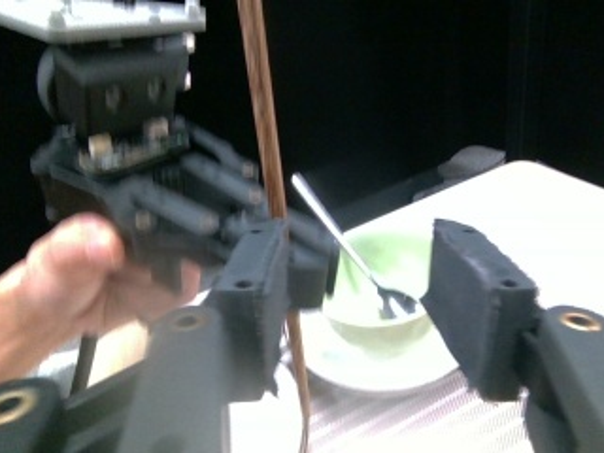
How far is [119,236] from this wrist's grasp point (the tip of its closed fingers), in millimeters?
94

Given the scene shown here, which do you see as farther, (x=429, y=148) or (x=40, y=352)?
(x=429, y=148)

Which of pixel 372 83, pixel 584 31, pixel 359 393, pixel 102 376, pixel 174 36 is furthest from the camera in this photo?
pixel 372 83

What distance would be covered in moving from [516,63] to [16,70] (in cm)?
147.5

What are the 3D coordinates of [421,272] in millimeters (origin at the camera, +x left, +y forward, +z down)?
(-108, 365, 42)

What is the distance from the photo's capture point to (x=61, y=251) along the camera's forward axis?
0.518 ft

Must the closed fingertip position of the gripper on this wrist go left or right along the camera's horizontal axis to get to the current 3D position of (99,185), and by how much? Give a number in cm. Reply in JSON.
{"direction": "left", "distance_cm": 9.2}

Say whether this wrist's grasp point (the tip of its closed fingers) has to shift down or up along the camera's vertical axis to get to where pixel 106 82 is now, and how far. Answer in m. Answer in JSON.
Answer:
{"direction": "up", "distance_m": 0.060}

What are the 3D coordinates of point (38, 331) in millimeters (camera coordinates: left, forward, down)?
(149, 240, 59)

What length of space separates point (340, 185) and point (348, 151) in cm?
13.4

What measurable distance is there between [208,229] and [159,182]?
0.053 meters

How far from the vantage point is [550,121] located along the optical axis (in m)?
1.369

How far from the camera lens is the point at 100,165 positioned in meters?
0.168

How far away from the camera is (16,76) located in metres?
1.035

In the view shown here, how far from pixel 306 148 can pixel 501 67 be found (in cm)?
76.3

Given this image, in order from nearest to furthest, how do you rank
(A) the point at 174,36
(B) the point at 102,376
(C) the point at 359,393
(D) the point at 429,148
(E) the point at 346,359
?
(A) the point at 174,36, (C) the point at 359,393, (E) the point at 346,359, (B) the point at 102,376, (D) the point at 429,148

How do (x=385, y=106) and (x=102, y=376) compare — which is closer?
(x=102, y=376)

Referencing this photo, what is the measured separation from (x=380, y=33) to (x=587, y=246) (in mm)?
1174

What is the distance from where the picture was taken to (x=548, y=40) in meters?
1.248

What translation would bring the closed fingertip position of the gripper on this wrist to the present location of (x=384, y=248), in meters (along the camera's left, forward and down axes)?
(-0.062, 0.269, 0.014)

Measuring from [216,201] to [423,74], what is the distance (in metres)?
1.514

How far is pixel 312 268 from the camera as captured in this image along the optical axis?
13.2 centimetres

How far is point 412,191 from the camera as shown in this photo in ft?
5.681

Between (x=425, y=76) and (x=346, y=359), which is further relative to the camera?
(x=425, y=76)

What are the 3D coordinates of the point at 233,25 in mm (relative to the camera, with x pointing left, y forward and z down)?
(191, 1151, -562)

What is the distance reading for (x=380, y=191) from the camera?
1.665 meters

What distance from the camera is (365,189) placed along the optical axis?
64.07 inches
